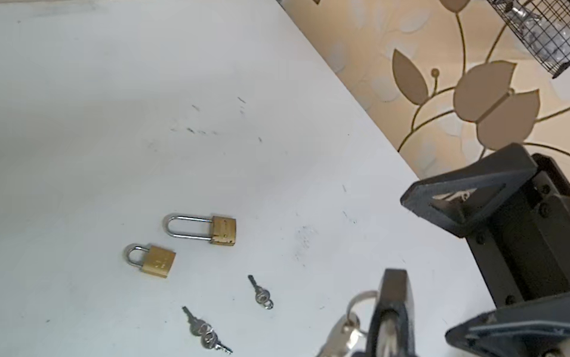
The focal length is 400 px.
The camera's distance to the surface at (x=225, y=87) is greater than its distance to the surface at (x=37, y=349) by 23cm.
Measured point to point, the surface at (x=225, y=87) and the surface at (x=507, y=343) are 52cm apart.
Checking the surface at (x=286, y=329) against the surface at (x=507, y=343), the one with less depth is the surface at (x=507, y=343).
